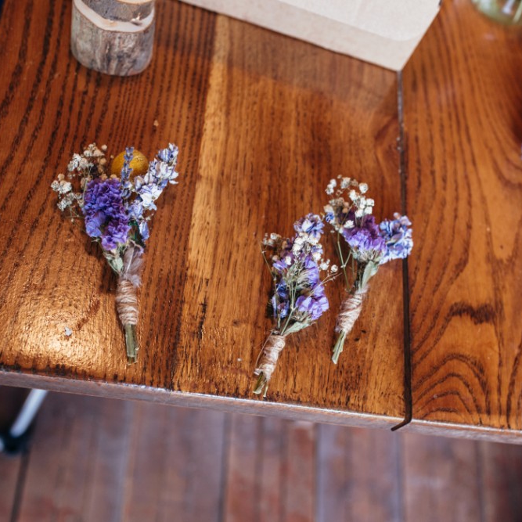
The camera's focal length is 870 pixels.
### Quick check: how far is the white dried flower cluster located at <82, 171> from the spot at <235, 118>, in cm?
around 10 cm

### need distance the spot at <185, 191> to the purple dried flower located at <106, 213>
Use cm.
around 6 cm

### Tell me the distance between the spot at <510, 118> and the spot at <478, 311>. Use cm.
around 15 cm

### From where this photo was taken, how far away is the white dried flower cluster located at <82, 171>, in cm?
around 48 cm

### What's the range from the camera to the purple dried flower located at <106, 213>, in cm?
around 46 cm

